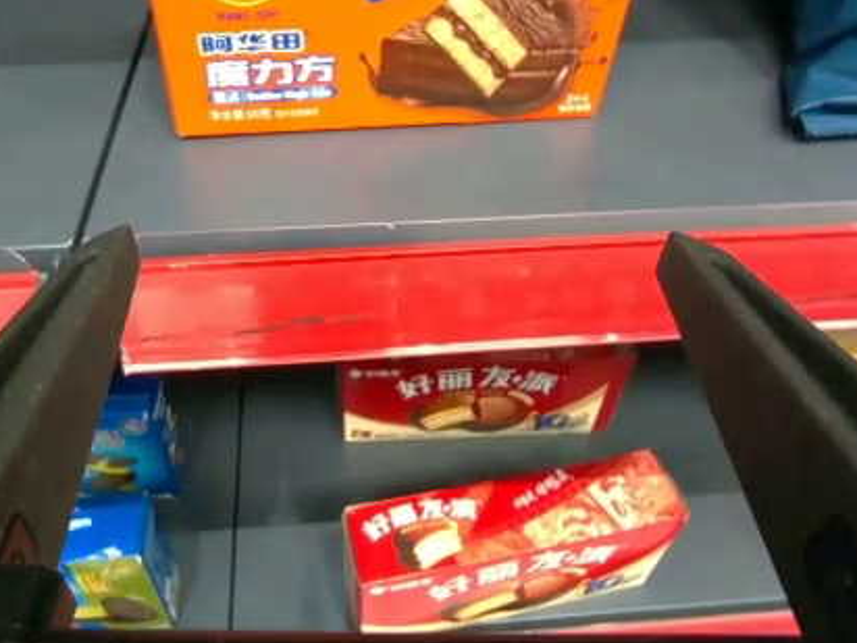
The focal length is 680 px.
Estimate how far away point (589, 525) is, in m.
0.458
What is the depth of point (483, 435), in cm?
59.9
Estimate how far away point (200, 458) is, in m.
0.589
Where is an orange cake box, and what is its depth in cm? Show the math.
Location: (373, 11)
Endpoints: (156, 18), (628, 4)
Size in the image = √((628 - 156)² + (18 - 4)²) = 472 px
Real size ≈ 17.0 cm
Distance from the camera = focal length × real size / size in the image = 680 × 17.0 / 472 = 24.5 cm
